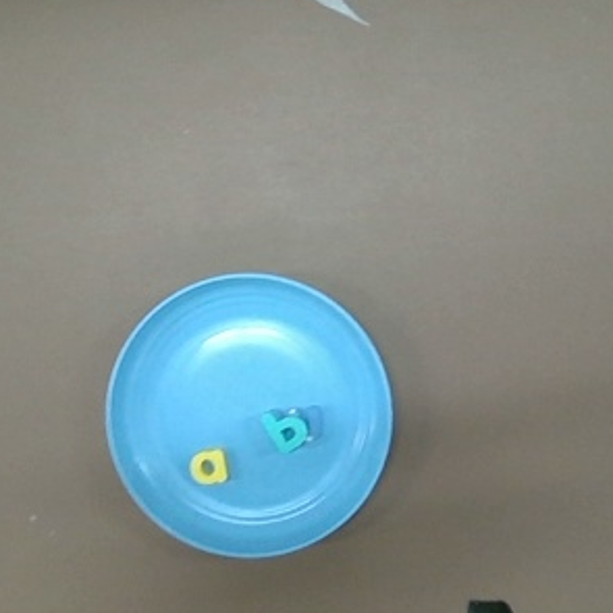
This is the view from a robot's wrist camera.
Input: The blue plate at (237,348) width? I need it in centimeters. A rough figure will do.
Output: 20 centimeters
